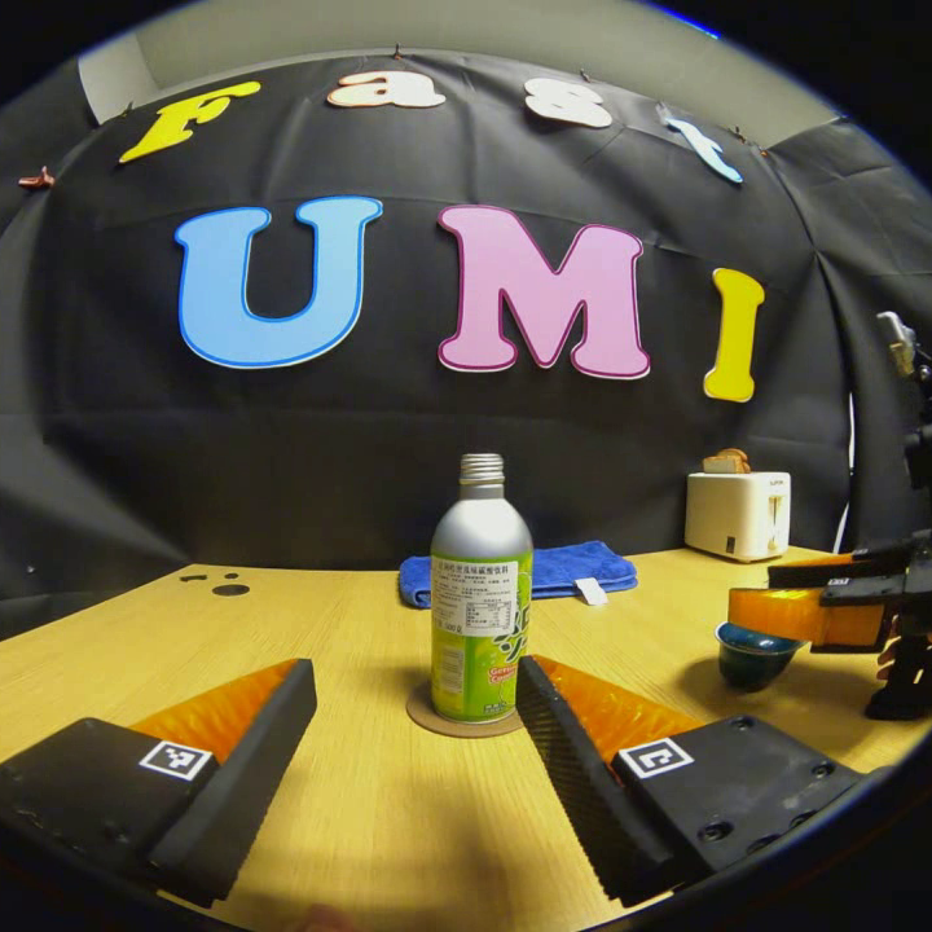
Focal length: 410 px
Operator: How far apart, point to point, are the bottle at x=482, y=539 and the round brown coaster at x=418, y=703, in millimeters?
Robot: 155
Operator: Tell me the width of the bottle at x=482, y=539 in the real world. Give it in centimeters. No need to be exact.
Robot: 6
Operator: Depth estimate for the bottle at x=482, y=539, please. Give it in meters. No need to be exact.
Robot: 0.23
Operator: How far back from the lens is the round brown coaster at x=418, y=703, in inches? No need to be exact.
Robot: 10
